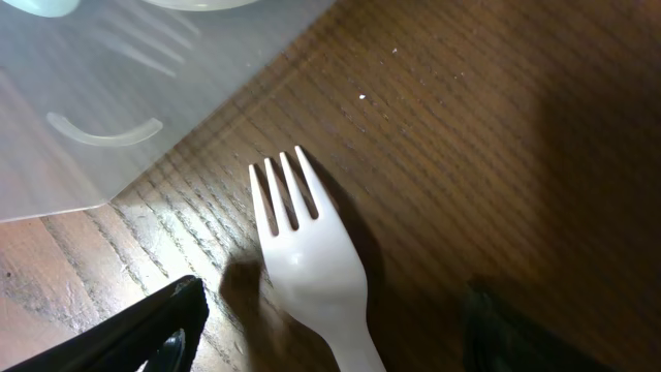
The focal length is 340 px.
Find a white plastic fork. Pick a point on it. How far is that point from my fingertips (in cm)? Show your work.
Where the fingertips would meet: at (326, 308), depth ≈ 9.5 cm
White plastic fork: at (315, 270), depth ≈ 9.5 cm
Ahead = object depth − fingertip depth = 9.5 − 9.5 = 0.0 cm
Right of the fingertips ≈ -0.3 cm
Down from the fingertips ≈ -1.1 cm
Distance = √(ahead² + right² + down²) = √(0.0² + (-0.3)² + (-1.1)²) = 1.1 cm
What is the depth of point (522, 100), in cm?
9.7
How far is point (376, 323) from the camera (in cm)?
10.0
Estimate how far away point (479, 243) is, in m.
0.097
